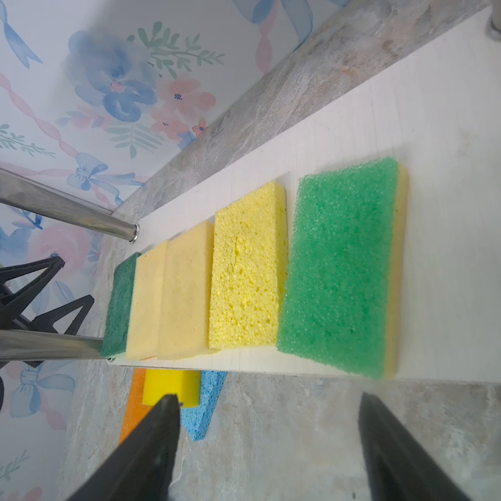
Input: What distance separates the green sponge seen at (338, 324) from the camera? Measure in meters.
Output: 0.159 m.
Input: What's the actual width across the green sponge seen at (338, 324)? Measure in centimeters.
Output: 7.0 cm.
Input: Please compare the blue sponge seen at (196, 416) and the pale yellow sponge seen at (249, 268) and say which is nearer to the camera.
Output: The pale yellow sponge.
